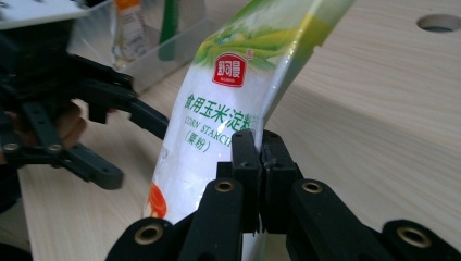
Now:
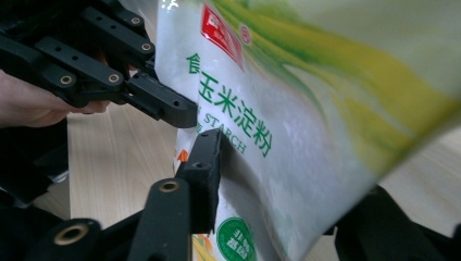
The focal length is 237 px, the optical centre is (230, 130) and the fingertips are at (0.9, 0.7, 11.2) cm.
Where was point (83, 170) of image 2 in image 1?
[40, 198]
